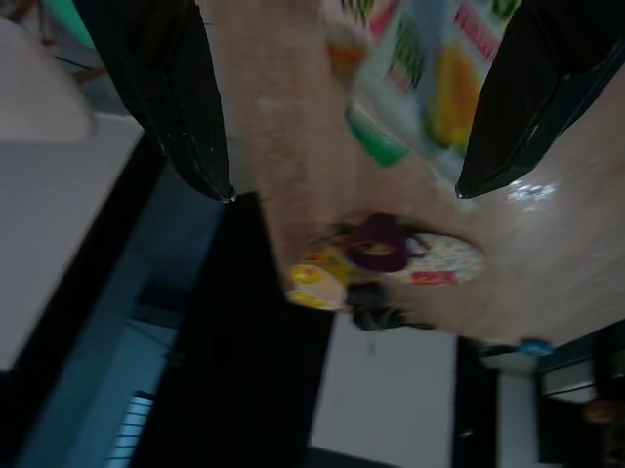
pixel 540,80 vs pixel 568,331 farther - Pixel 568,331.
pixel 23,45 depth estimate - 89.2 cm.
sensor-to-pixel 443,423 distance - 86.1 cm.
farthest of pixel 343,230 and pixel 487,309 - Pixel 487,309.
pixel 487,309 / pixel 343,230 distance - 39.4 cm.
pixel 335,296 ↔ pixel 568,331 distance - 55.5 cm.
